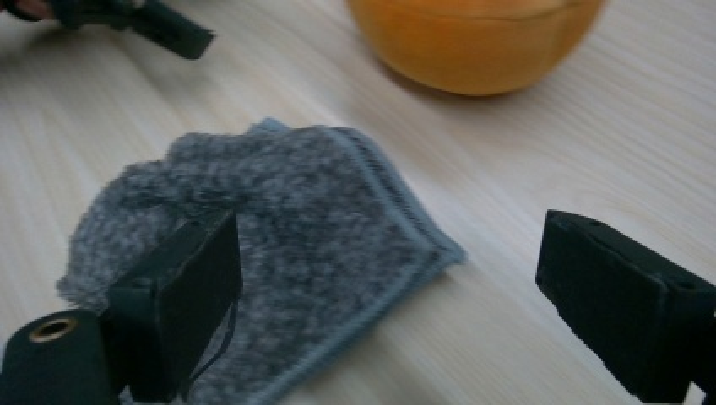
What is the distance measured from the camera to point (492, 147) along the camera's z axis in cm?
20.7

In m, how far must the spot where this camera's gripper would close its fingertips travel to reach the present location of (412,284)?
0.069

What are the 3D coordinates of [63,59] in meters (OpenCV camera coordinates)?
(-0.204, -0.100, 0.253)

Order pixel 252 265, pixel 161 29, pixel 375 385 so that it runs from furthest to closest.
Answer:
pixel 161 29 → pixel 252 265 → pixel 375 385

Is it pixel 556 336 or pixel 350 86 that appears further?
pixel 350 86

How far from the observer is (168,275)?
2.55 inches

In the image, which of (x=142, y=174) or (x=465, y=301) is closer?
(x=465, y=301)

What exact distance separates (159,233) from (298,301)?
0.083 m

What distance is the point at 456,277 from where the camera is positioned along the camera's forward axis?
6.96 inches

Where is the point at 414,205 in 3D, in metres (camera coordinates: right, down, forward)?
(0.030, 0.001, 0.187)

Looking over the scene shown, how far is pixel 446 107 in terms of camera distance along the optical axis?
0.724 feet

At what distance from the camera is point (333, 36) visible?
252 millimetres

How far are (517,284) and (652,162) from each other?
0.350 ft

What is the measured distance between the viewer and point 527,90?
223mm

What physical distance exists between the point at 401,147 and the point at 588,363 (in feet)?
0.449

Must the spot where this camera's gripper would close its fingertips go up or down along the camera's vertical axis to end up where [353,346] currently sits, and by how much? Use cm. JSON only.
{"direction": "down", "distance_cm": 5.7}

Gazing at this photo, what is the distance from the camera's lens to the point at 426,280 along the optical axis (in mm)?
175

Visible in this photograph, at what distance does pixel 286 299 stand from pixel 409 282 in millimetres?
59

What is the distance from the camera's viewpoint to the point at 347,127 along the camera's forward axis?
0.715ft

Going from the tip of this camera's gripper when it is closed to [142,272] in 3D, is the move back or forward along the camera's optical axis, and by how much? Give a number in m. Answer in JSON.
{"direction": "back", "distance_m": 0.047}

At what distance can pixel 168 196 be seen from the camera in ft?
0.634

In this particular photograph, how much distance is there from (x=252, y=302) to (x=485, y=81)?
161 mm

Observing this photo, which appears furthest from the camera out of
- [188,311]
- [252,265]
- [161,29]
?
[161,29]

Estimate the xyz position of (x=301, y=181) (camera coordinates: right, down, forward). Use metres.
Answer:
(-0.028, -0.011, 0.187)

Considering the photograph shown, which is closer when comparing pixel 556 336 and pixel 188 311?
pixel 188 311

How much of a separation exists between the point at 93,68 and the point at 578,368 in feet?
1.093

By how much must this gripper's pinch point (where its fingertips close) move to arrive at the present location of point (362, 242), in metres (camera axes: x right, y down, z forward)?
(-0.006, 0.011, 0.068)
